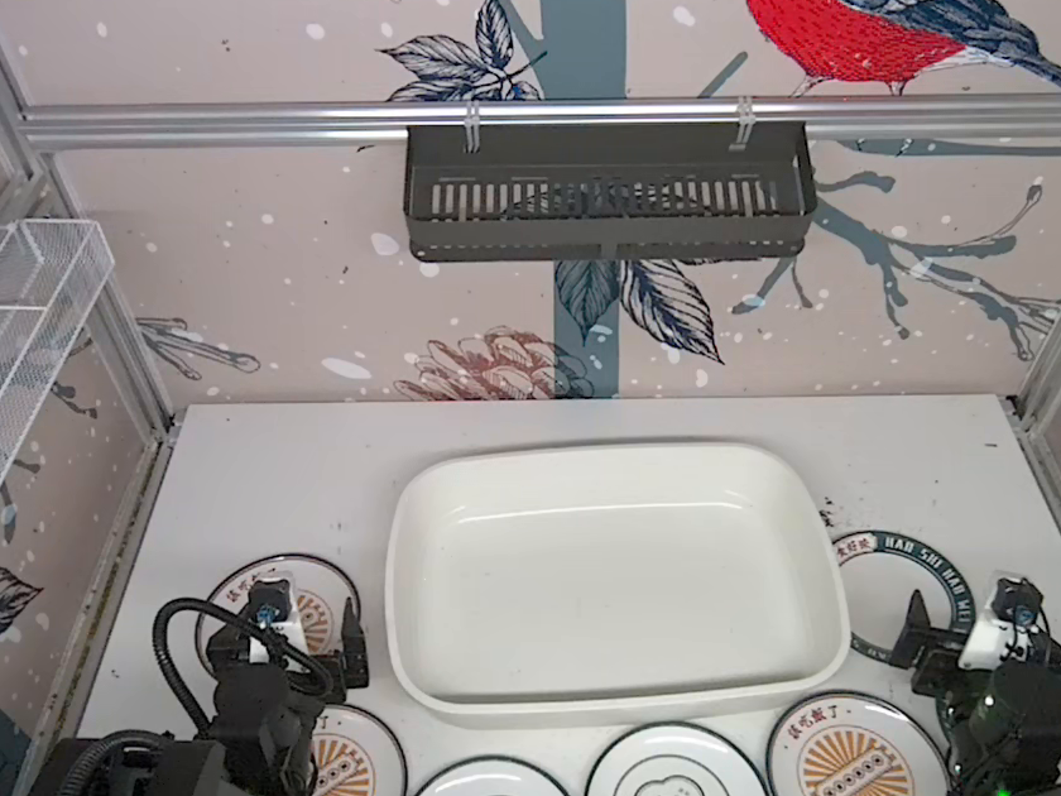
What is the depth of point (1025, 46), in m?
0.916
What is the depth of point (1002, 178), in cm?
102.3
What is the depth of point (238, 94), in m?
0.943
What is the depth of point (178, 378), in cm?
123.4
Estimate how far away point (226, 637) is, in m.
0.843
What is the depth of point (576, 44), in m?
0.923
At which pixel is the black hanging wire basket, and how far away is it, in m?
(473, 192), 0.954 m
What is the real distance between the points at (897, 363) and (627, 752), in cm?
65.9
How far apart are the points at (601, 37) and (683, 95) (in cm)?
10.5
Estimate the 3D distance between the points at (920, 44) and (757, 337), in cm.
39.1
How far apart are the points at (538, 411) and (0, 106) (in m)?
0.693
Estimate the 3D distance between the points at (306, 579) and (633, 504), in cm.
39.2
